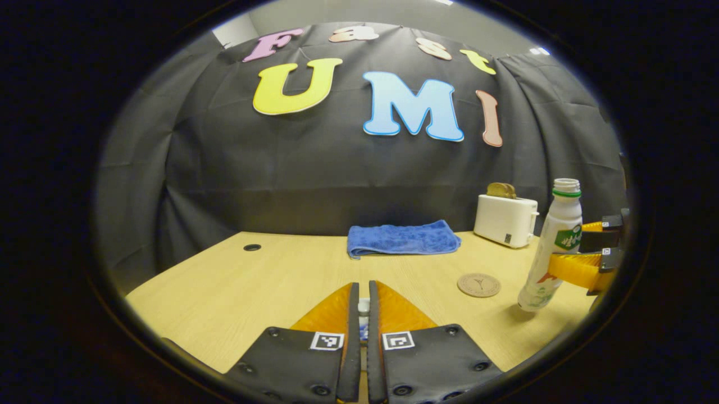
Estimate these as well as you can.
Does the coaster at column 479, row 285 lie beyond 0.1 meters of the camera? yes
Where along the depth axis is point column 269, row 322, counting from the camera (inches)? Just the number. 6.9
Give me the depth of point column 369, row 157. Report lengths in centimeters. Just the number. 55.9
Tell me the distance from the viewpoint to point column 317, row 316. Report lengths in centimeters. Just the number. 8.4
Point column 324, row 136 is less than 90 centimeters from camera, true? yes
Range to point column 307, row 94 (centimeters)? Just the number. 50.4
